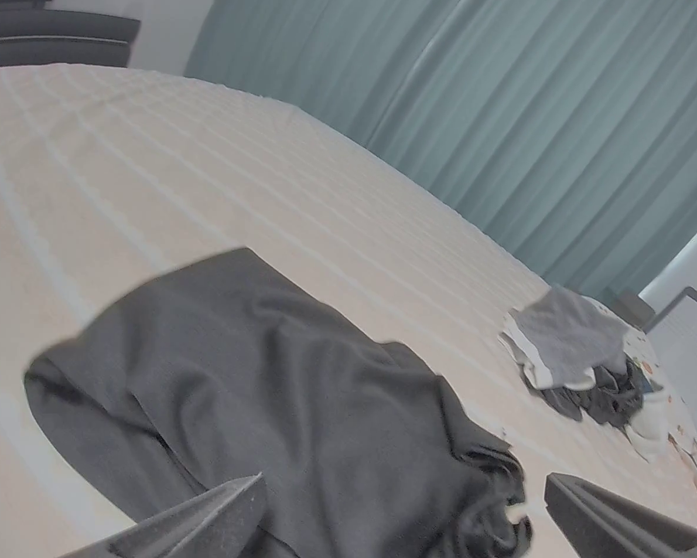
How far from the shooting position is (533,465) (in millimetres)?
230

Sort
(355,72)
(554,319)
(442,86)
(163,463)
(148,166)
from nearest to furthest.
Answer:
(163,463) < (148,166) < (554,319) < (442,86) < (355,72)

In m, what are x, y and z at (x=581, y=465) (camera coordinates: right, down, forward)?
(0.286, 0.225, 0.259)

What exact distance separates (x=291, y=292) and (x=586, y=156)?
1.668m

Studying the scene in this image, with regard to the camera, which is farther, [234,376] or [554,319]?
[554,319]

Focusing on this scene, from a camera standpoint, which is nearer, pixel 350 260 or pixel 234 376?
pixel 234 376

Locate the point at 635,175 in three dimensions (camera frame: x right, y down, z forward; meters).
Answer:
(1.394, -0.600, 1.101)

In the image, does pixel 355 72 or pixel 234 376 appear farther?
pixel 355 72

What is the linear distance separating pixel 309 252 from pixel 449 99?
150.2 centimetres

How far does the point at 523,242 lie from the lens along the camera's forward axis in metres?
1.470

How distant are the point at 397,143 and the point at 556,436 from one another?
64.00 inches

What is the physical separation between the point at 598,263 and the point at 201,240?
5.912ft

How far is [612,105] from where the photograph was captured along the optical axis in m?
1.061

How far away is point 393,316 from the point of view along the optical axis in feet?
1.096

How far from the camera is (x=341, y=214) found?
512 mm

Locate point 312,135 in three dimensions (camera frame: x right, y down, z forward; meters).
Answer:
(-0.128, -0.477, 0.993)

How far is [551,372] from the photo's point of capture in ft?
1.115

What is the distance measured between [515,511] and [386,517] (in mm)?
142

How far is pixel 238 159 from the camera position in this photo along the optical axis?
1.637 ft

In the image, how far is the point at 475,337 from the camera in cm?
38.9

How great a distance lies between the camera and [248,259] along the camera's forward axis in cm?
26.6

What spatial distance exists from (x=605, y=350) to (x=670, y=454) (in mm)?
557

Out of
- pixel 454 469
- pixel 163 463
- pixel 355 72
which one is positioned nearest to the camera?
pixel 163 463
